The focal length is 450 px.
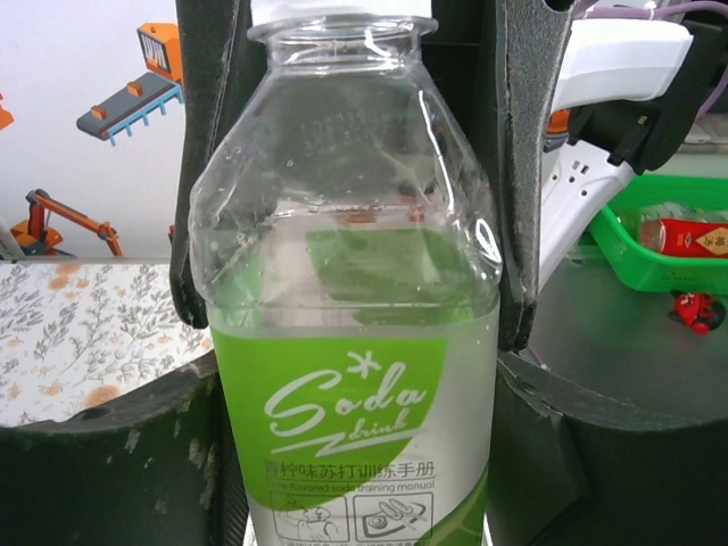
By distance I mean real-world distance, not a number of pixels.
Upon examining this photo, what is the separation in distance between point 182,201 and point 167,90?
2.101ft

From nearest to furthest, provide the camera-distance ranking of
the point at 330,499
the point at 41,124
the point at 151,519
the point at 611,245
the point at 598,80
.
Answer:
the point at 151,519 → the point at 330,499 → the point at 598,80 → the point at 41,124 → the point at 611,245

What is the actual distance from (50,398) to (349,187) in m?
0.64

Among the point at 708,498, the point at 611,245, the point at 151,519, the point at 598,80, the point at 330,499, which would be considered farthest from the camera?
the point at 611,245

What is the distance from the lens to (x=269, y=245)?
72mm

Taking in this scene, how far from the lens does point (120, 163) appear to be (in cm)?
70.1

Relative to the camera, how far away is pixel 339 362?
0.237ft

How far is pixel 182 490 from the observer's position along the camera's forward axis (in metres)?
0.07

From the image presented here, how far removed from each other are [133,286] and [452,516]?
724 millimetres

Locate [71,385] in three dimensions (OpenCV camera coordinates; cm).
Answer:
(-37.1, 14.3, 56.8)

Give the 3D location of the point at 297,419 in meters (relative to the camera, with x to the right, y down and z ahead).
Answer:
(-0.011, 0.025, 0.077)

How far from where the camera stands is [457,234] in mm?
73

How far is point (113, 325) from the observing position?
2.108 ft

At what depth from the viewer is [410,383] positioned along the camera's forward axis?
0.243ft

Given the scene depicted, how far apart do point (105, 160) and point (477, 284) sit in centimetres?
77.3

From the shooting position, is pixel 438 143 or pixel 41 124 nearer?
pixel 438 143

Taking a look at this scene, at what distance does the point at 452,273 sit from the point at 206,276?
41mm

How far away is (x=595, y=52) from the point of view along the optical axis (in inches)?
11.33

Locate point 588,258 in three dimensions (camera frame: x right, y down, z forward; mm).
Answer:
(413, -27, 799)

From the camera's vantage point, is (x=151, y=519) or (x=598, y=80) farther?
(x=598, y=80)

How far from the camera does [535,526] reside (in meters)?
0.07

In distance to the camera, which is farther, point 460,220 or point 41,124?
point 41,124
